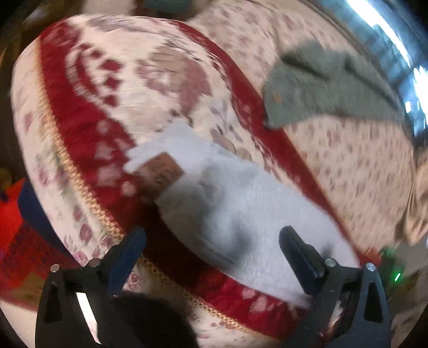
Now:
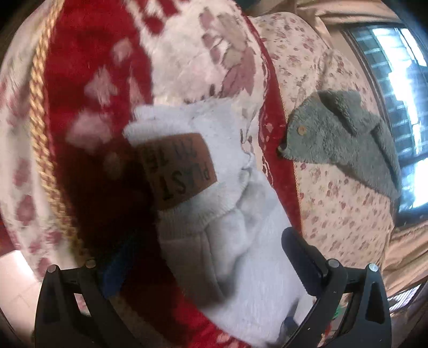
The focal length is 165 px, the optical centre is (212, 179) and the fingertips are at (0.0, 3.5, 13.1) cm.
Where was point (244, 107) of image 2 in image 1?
[212, 107]
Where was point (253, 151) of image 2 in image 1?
[239, 136]
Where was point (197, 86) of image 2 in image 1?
[160, 118]
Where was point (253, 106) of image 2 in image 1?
[221, 101]
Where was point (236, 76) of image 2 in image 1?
[188, 91]
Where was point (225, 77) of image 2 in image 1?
[179, 98]
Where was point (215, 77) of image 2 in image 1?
[171, 104]
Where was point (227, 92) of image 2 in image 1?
[187, 106]
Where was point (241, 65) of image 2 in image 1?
[189, 80]
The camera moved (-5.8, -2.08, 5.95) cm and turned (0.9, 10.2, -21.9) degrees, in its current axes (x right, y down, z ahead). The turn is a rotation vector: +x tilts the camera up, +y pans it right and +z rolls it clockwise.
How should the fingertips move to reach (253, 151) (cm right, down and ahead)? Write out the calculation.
Match in image 1: (239, 136)
Lens distortion: small
Without the rotation = (239, 136) rotated by (-0.9, -10.2, 21.9) degrees = (223, 147)
Parallax in x = 223 − 253 = -30 px
Pixels from centre = 223 − 212 = 11 px
Depth = (focal length × move right − pixels from centre × move ahead) ÷ parallax = (165 × (-5.8) − 11 × 5.95) ÷ (-30) = (-957 − 65.45) ÷ (-30) = -1022.45 ÷ (-30) = 34.1 cm
Right of the camera ≈ 8.9 cm
Down from the camera ≈ -6.0 cm
From the fingertips = (right, down, depth) − fingertips = (8.9, -6.0, 34.1) − (0.0, 3.5, 13.1) = (8.9, -9.5, 21.0) cm
Between the fingers? no
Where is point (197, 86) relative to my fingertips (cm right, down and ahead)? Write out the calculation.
Match in image 1: (160, 118)
Lens distortion: noticeable, but triangulation still works here
Without the rotation = (160, 118) rotated by (-0.9, -10.2, 21.9) degrees = (155, 96)
Parallax in x = 155 − 197 = -42 px
Pixels from centre = 155 − 212 = -57 px
Depth = (focal length × move right − pixels from centre × move ahead) ÷ parallax = (165 × (-5.8) − (-57) × 5.95) ÷ (-42) = (-957 − (-339.15)) ÷ (-42) = -617.85 ÷ (-42) = 14.7 cm
Right of the camera ≈ -1.5 cm
Down from the camera ≈ -9.4 cm
From the fingertips = (right, down, depth) − fingertips = (-1.5, -9.4, 14.7) − (0.0, 3.5, 13.1) = (-1.5, -12.9, 1.6) cm
Between the fingers? no
